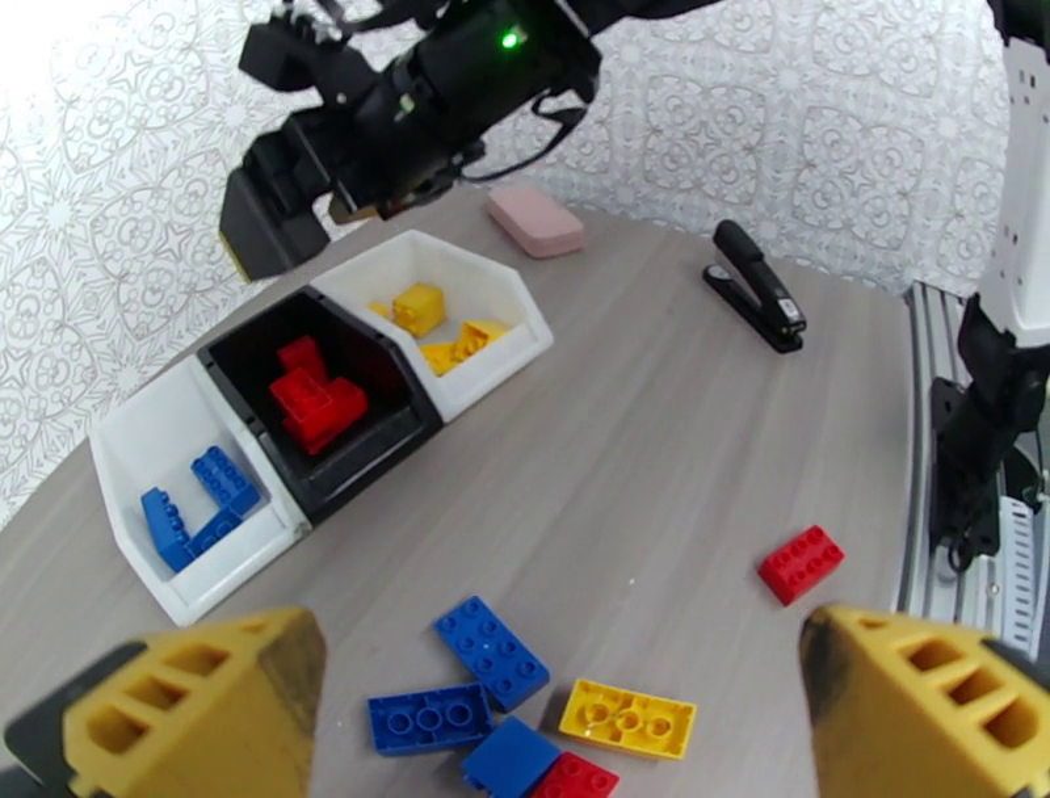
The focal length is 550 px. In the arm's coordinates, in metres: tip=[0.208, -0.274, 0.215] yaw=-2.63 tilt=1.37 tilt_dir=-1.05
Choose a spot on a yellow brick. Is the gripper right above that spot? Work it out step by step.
Yellow brick: at (639, 725)
Spot straight below the gripper: (565, 782)
Offset right in the image ≈ 0.038 m
Offset up in the image ≈ 0.030 m
Image right, in the arm's axes = (cos(yaw), sin(yaw)) = (cos(-2.63), sin(-2.63)) = (-0.872, -0.490)
Image up, in the arm's axes = (-sin(yaw), cos(yaw)) = (0.490, -0.872)
Move = offset right × image right + offset up × image up = 0.038 × (-0.872, -0.490) + 0.030 × (0.490, -0.872) = (-0.018, -0.045) m
Target = tip + move = (0.208, -0.274) + (-0.018, -0.045) = (0.190, -0.319) m
Length of the move = √((-0.018)² + (-0.045)²) = 0.048 m
Lined up (within 0.02 m)? 0.048 ≥ 0.02, so no
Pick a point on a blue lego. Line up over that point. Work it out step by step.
Blue lego: at (494, 655)
Spot straight below the gripper: (565, 782)
Offset right in the image ≈ -0.037 m
Offset up in the image ≈ 0.073 m
Image right, in the arm's axes = (cos(yaw), sin(yaw)) = (cos(-2.63), sin(-2.63)) = (-0.872, -0.490)
Image up, in the arm's axes = (-sin(yaw), cos(yaw)) = (0.490, -0.872)
Move = offset right × image right + offset up × image up = -0.037 × (-0.872, -0.490) + 0.073 × (0.490, -0.872) = (0.068, -0.046) m
Target = tip + move = (0.208, -0.274) + (0.068, -0.046) = (0.276, -0.320) m
Length of the move = √(0.068² + (-0.046)²) = 0.082 m
Lined up before moving (within 0.02 m)? 0.082 ≥ 0.02, so no
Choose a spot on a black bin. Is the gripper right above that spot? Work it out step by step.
Black bin: at (402, 419)
Spot straight below the gripper: (565, 782)
Offset right in the image ≈ -0.107 m
Offset up in the image ≈ 0.230 m
Image right, in the arm's axes = (cos(yaw), sin(yaw)) = (cos(-2.63), sin(-2.63)) = (-0.872, -0.490)
Image up, in the arm's axes = (-sin(yaw), cos(yaw)) = (0.490, -0.872)
Move = offset right × image right + offset up × image up = -0.107 × (-0.872, -0.490) + 0.230 × (0.490, -0.872) = (0.206, -0.148) m
Target = tip + move = (0.208, -0.274) + (0.206, -0.148) = (0.414, -0.422) m
Length of the move = √(0.206² + (-0.148)²) = 0.254 m
Lined up (within 0.02 m)? 0.254 ≥ 0.02, so no
